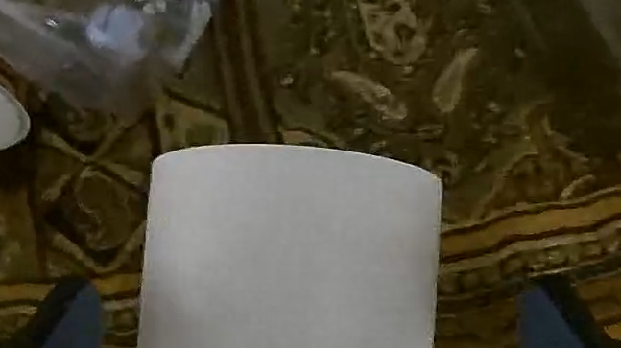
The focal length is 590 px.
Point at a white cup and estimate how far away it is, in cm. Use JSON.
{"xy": [291, 265], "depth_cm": 10.5}
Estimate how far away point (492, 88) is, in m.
0.175
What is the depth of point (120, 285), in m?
0.167
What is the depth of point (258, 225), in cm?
10.6
